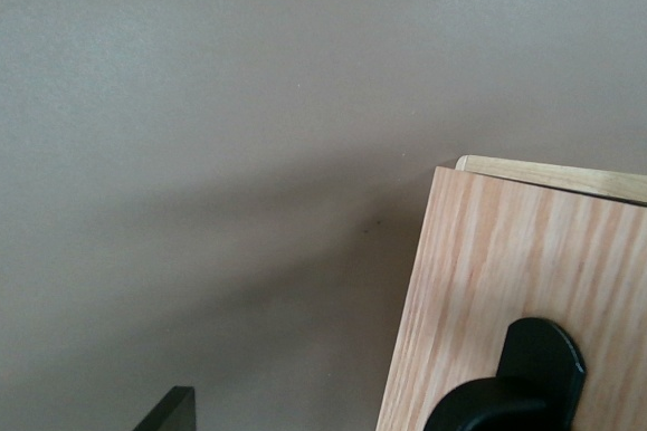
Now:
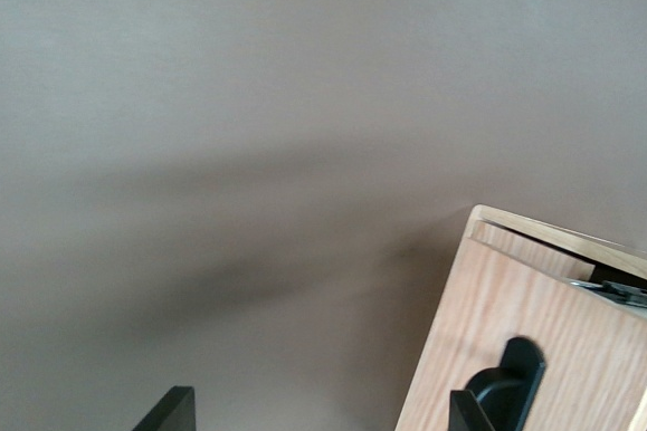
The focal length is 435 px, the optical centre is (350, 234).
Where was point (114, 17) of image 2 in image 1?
out of view
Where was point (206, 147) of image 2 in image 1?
[57, 103]
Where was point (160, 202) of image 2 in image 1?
[0, 185]
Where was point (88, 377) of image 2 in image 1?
out of view
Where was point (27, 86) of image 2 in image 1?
out of view
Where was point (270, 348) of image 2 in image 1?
[201, 373]
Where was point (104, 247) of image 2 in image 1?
out of view
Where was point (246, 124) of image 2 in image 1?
[113, 67]
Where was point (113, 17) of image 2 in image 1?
out of view
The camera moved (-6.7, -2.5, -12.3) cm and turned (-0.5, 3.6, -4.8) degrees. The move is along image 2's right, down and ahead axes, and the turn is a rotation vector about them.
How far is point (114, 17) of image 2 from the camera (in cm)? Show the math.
In image 1: out of view, so can't triangulate
Estimated depth ≈ 33.0 cm
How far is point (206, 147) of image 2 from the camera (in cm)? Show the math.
In image 1: (57, 103)
Lens distortion: small
Without the rotation = (57, 103) rotated by (0.5, -3.6, 4.8) degrees = (28, 66)
Disparity in x = 28 − 206 = -178 px
Pixels from centre = 28 − 350 = -322 px
Depth = (focal length × move right − pixels from centre × move ahead) / disparity = (435 × (-6.7) − (-322) × (-12.3)) / (-178) = (-2914.5 − 3960.6) / (-178) = -6875.1 / (-178) = 38.6 cm
